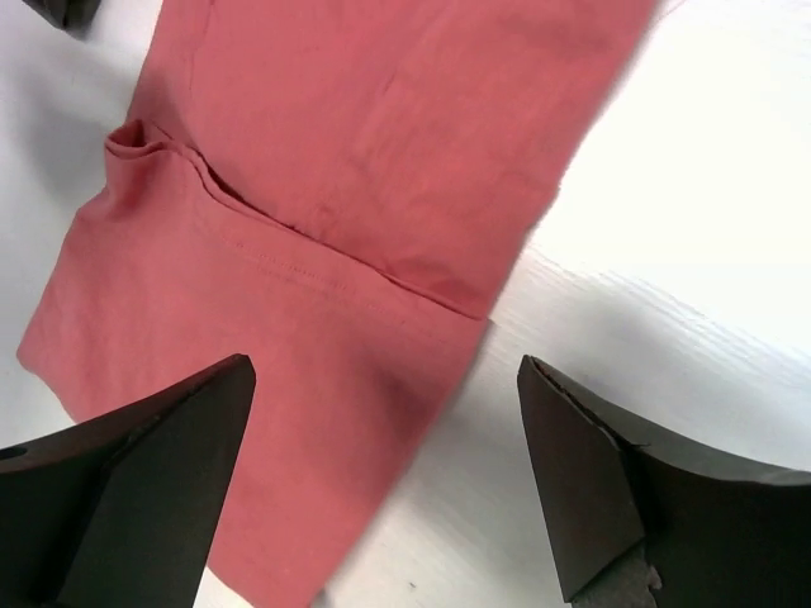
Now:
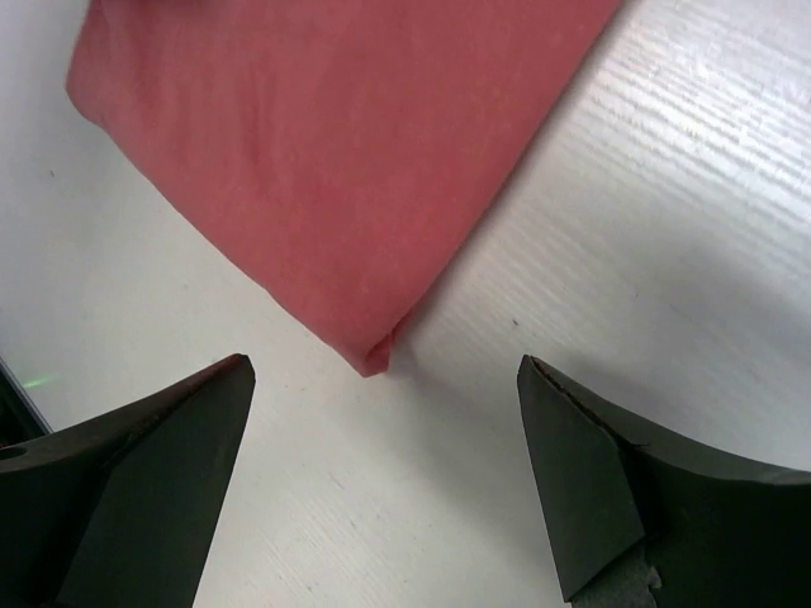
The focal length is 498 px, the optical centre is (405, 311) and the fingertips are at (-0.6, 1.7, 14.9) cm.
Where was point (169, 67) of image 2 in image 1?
[114, 354]
